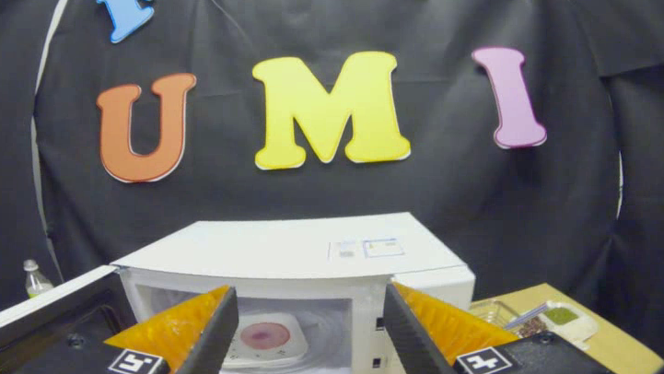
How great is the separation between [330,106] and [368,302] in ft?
1.670

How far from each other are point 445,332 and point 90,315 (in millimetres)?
360

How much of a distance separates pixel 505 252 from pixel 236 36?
946 mm

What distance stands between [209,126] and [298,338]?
1.828 feet

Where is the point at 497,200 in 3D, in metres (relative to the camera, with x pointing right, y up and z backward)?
(0.416, -0.042, -0.652)

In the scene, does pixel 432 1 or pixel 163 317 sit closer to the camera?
pixel 163 317

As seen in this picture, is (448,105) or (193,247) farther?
(448,105)

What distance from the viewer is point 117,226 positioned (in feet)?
2.099

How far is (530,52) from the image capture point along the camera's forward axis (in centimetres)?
60.8

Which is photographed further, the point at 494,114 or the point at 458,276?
the point at 494,114

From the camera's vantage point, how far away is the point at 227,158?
0.656 m

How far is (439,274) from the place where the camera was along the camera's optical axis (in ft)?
0.891

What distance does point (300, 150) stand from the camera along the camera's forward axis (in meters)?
0.661

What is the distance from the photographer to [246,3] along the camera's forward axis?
0.633m

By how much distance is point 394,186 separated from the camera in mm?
663

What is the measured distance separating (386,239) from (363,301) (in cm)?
15.3

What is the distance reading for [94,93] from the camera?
23.87 inches

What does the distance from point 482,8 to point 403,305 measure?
2.986ft

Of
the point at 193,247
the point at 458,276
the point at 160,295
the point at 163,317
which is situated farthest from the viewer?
the point at 193,247

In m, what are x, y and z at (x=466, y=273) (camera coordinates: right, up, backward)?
(0.138, -0.099, -0.265)

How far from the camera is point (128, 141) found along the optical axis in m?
0.624

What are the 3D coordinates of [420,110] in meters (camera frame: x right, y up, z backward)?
(0.215, 0.204, -0.659)

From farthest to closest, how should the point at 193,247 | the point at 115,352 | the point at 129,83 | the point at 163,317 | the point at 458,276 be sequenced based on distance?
the point at 129,83 > the point at 193,247 > the point at 458,276 > the point at 163,317 > the point at 115,352
